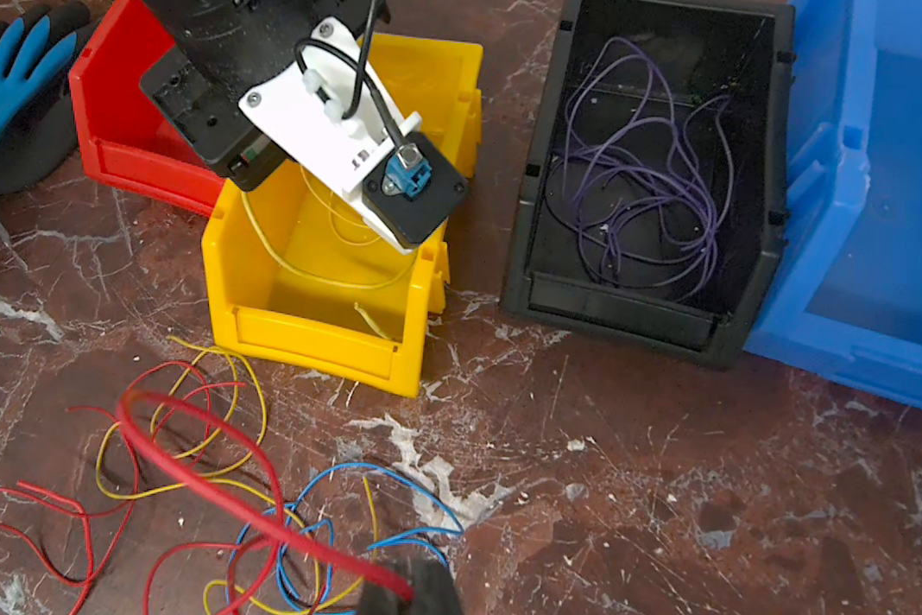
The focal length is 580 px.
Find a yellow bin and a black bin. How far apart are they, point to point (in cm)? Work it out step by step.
Yellow bin: pixel (322, 301), depth ~ 36.5 cm
Black bin: pixel (719, 45), depth ~ 33.7 cm
Gap in the image plane ~ 27.3 cm
Depth gap = 36.5 - 33.7 = 2.8 cm
Straight-line distance = sqrt(gap in the image plane**2 + depth gap**2) = sqrt(27.3**2 + 2.8**2) = 27.4 cm
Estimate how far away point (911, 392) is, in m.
0.277
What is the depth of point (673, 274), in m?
0.340
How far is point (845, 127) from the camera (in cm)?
24.7
